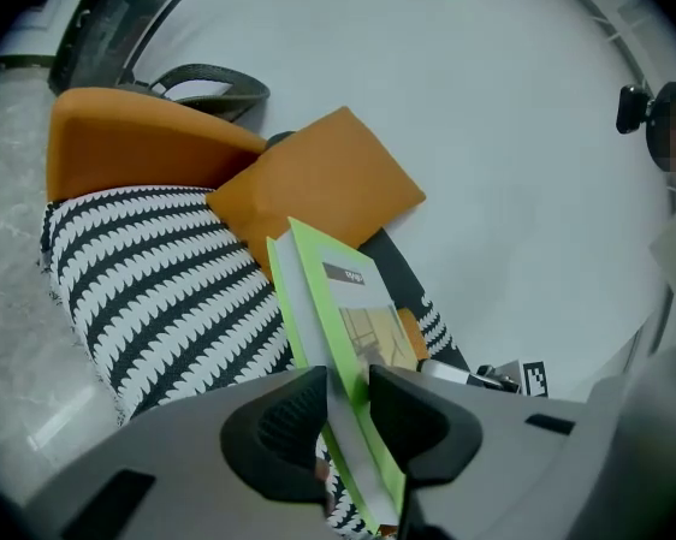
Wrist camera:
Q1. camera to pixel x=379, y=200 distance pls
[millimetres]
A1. About 447 mm from the camera.

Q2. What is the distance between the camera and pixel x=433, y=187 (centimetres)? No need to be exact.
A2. Maybe 56 cm.

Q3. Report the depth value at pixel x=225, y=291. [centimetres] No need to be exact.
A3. Depth: 33 cm.

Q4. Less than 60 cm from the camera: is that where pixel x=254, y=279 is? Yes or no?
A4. yes

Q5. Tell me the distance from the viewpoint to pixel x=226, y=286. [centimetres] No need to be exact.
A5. 34 cm, roughly.

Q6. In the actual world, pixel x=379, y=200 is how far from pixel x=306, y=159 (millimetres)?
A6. roughly 209 mm

